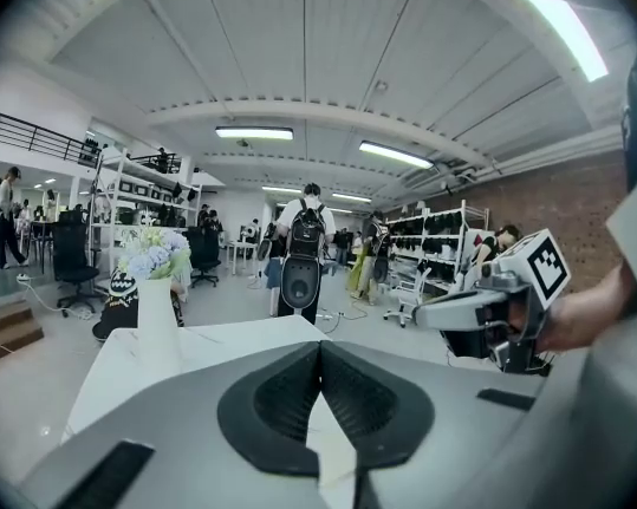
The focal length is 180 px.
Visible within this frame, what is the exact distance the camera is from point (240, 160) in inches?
149.32

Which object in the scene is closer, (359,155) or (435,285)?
(435,285)

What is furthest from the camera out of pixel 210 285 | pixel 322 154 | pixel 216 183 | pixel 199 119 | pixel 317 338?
pixel 216 183

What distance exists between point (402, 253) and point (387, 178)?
1.93m

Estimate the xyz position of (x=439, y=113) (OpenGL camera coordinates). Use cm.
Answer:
(157.0, 184.3, -169.1)

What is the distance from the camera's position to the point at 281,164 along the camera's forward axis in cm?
396.1

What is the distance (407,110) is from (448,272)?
2558mm

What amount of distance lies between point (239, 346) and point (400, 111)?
2927 millimetres

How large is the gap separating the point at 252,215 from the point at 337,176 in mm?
2654

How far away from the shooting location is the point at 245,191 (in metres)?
4.83

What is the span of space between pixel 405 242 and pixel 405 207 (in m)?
1.04

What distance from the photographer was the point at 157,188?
2.25 meters

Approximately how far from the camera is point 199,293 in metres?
2.61

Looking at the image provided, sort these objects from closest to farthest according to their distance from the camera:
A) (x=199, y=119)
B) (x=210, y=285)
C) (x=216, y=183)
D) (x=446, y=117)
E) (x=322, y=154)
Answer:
(x=446, y=117) → (x=199, y=119) → (x=210, y=285) → (x=322, y=154) → (x=216, y=183)

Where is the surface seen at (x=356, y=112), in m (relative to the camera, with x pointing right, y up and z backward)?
(0.501, 1.879, -1.962)

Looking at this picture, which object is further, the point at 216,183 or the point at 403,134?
the point at 216,183

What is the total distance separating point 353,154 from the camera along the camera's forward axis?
133.13 inches

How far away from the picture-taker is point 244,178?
4.85 meters

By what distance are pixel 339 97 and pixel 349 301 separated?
10.653 ft

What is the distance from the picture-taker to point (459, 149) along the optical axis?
6.855 feet

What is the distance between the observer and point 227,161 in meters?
3.76

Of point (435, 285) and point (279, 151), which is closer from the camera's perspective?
point (435, 285)

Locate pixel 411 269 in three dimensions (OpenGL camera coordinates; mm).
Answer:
(2022, -329, -3576)
